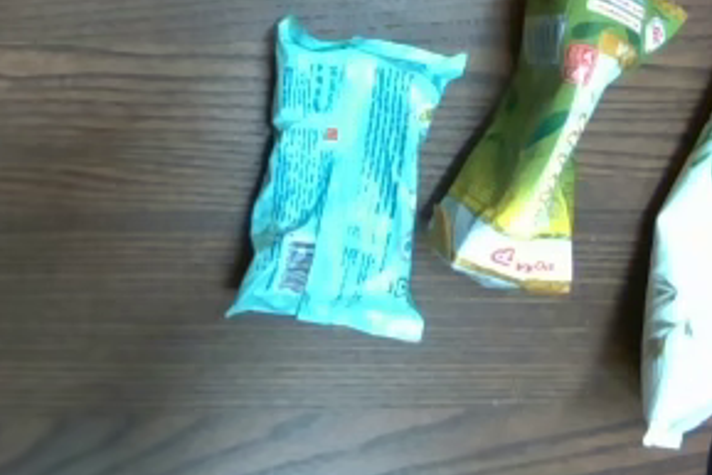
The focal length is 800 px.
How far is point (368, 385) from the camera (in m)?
0.362
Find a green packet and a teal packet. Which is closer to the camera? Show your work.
Green packet: pixel (599, 13), depth ~ 29.5 cm
Teal packet: pixel (358, 89), depth ~ 32.7 cm
Compare the depths: 29.5 < 32.7
Answer: green packet
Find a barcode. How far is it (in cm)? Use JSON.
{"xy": [299, 259], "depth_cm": 33.1}
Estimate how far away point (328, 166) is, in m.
0.331
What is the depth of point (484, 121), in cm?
35.9
